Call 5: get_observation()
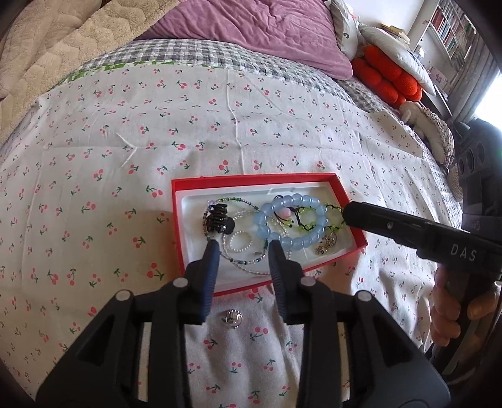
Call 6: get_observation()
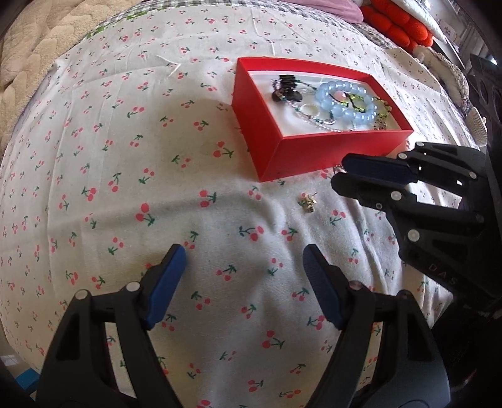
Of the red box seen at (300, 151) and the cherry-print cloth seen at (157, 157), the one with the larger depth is the cherry-print cloth.
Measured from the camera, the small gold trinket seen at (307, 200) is 153 mm away.
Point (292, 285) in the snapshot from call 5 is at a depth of 74 mm.
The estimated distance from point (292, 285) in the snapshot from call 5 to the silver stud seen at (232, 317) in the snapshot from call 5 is 110 mm.
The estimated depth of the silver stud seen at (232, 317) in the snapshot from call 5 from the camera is 151 mm.
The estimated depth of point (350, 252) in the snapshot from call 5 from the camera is 155 mm.
